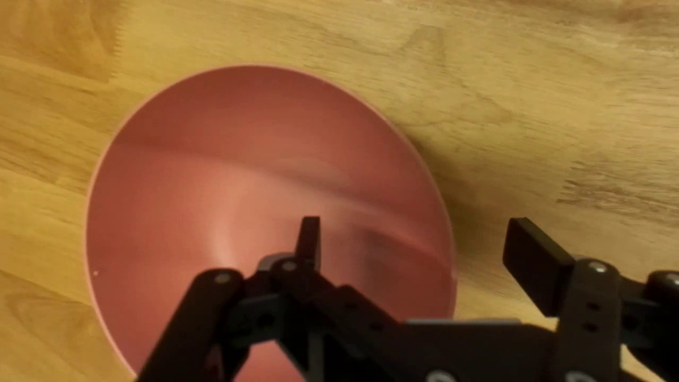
**Question:** Pick the farther one: point (318, 199) or point (466, 341).
**Answer:** Point (318, 199)

**Question:** Give me the range from the camera to point (643, 289).
**Answer:** 11.4 centimetres

**Question:** Work out how far point (124, 239) is from the camera's viewpoint.
**Answer:** 20.2 centimetres

**Question:** How far into the scene is point (168, 157), counting from the camera?
**Answer:** 20.6 centimetres

**Question:** depth of point (131, 58)
**Answer:** 24.4 centimetres

**Question:** How far apart, point to point, are point (168, 157) and point (466, 341)?
**Answer:** 17.5 centimetres

**Question:** Tell me how far it is between point (318, 199) and point (131, 58).
**Answer:** 14.9 centimetres

